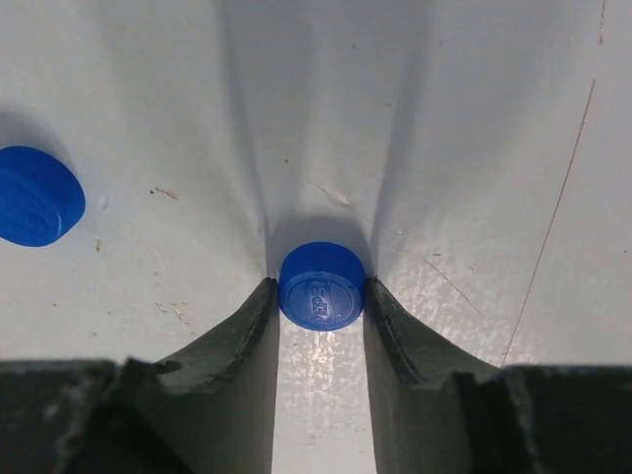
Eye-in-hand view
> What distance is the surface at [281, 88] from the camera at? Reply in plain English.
The surface at [281, 88] lies at roughly 11.2 cm from the camera.
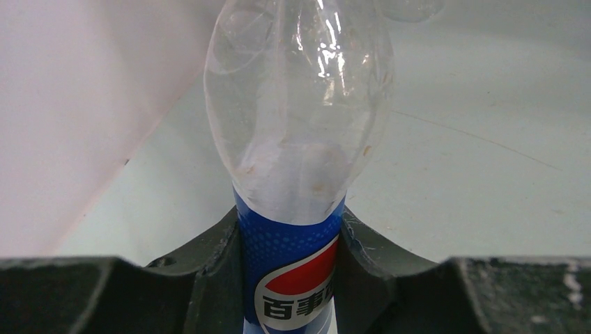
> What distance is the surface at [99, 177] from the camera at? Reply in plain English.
The surface at [99, 177] lies at roughly 61.6 cm from the camera.
